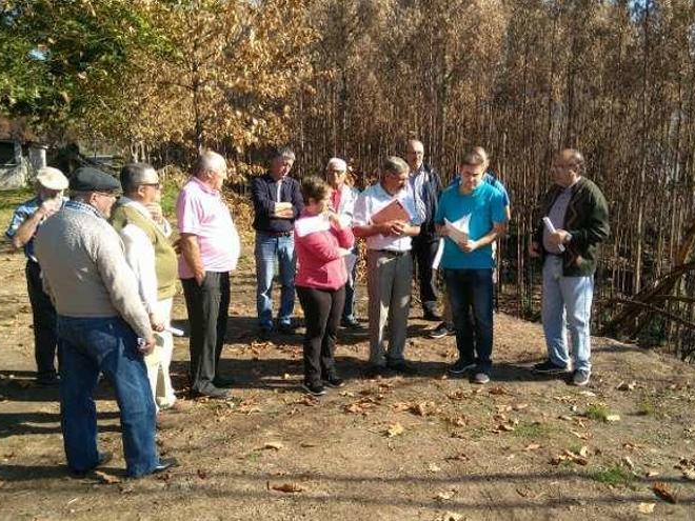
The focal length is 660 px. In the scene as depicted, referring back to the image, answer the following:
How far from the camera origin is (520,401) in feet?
16.8

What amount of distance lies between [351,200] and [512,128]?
5.94 m

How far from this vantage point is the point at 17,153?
3178cm

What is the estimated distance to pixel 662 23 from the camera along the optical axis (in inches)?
396

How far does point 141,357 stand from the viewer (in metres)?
3.77

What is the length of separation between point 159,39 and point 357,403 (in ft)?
22.7

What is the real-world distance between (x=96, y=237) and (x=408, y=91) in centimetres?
1207

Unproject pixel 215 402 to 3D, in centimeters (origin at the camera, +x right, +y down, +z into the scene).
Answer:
(-100, 109, 510)

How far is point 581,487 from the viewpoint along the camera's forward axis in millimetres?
3830

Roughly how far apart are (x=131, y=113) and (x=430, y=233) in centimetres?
951

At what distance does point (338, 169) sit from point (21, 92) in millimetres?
5783

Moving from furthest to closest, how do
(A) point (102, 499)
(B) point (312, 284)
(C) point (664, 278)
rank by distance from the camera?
(C) point (664, 278) → (B) point (312, 284) → (A) point (102, 499)

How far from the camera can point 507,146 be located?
1122 cm

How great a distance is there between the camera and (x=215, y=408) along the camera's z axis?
16.4 ft

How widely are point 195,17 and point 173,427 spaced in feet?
16.3

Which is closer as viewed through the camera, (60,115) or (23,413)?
(23,413)

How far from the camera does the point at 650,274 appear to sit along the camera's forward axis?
11.3 meters

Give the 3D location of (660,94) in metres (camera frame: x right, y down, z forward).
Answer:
(4.93, -2.62, 10.08)

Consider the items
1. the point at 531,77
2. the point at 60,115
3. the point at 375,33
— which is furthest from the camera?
the point at 375,33

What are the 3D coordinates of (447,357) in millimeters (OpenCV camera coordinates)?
(949, 922, 6223)

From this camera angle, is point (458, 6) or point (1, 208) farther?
point (1, 208)

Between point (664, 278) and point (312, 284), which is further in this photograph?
point (664, 278)

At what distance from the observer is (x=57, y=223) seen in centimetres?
351
